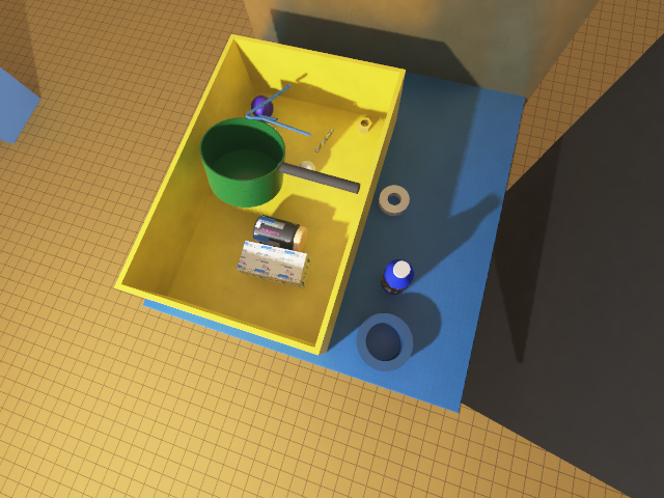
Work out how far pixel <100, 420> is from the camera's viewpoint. 141.4 centimeters
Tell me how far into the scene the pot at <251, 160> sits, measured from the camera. 81.5 centimeters
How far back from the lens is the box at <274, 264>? 73.7 centimeters
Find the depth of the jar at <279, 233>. 76.4 centimeters
